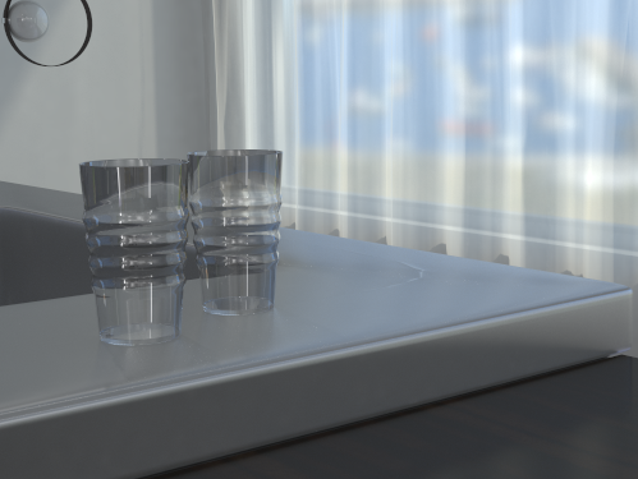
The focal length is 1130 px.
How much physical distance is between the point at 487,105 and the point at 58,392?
11.4 ft

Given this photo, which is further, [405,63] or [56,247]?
[405,63]

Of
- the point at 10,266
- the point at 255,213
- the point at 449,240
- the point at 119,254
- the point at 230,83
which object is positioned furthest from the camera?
the point at 230,83

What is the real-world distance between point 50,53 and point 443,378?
4.58m

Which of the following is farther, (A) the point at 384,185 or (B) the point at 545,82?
(A) the point at 384,185

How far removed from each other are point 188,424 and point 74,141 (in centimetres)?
468

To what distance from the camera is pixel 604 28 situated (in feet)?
11.5

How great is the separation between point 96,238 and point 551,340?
14.1 inches

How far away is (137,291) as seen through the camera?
743 millimetres

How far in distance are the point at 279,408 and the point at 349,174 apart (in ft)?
12.7

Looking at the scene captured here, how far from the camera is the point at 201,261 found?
844 millimetres

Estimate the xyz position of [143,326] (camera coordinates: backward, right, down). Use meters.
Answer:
(-0.75, -0.11, 0.06)

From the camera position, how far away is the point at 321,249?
3.78 feet

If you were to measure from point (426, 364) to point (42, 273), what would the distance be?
0.86 metres

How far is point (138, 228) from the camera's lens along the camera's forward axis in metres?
0.73

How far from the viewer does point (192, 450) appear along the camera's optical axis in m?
0.69

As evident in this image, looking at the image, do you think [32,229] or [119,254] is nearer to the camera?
[119,254]

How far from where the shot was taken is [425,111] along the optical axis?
4.25 m

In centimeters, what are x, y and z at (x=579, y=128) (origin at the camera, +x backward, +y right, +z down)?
(-367, 86, -36)

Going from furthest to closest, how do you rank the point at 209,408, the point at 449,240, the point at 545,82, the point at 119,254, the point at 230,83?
1. the point at 230,83
2. the point at 449,240
3. the point at 545,82
4. the point at 119,254
5. the point at 209,408

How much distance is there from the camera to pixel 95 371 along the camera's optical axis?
0.69 meters

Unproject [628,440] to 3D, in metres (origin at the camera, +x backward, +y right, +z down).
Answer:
(-0.71, 0.20, 0.13)

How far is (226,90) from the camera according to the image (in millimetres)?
5262
